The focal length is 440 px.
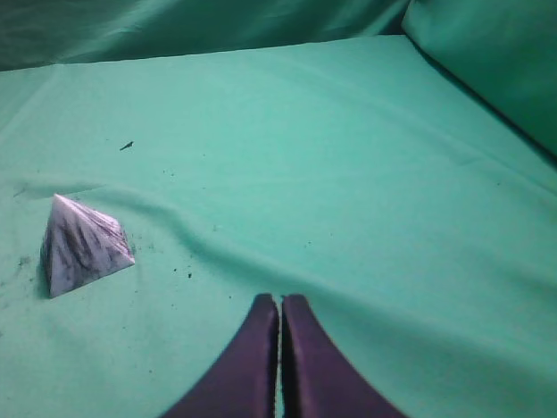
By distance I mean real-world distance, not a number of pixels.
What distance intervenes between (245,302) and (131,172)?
0.676ft

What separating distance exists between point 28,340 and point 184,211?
0.145 meters

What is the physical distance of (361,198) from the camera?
37.2 centimetres

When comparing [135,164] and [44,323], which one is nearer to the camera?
[44,323]

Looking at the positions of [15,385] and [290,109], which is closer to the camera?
[15,385]

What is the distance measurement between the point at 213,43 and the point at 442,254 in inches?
20.53

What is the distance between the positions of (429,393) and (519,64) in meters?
0.327

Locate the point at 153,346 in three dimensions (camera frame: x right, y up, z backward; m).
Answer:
(-0.078, -0.085, -0.278)

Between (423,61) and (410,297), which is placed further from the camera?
(423,61)

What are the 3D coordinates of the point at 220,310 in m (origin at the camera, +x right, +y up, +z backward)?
(-0.039, -0.067, -0.294)

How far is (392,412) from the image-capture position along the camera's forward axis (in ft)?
0.224

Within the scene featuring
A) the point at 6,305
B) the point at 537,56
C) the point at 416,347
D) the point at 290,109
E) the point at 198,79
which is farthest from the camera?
the point at 198,79

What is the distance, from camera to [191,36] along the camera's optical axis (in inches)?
26.72

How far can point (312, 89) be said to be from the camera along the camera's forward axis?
545mm

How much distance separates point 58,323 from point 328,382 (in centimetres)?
27.4

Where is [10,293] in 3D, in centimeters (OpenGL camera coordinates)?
(-19.3, -6.1, -32.1)

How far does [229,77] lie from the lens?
1.979 ft

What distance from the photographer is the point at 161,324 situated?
289mm

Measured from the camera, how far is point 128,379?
26.2 centimetres

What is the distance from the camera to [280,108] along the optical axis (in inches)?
20.20

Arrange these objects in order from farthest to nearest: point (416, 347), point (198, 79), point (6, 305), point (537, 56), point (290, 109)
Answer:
point (198, 79), point (290, 109), point (537, 56), point (6, 305), point (416, 347)

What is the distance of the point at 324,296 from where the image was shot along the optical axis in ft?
0.972

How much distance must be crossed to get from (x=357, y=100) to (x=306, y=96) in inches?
2.48
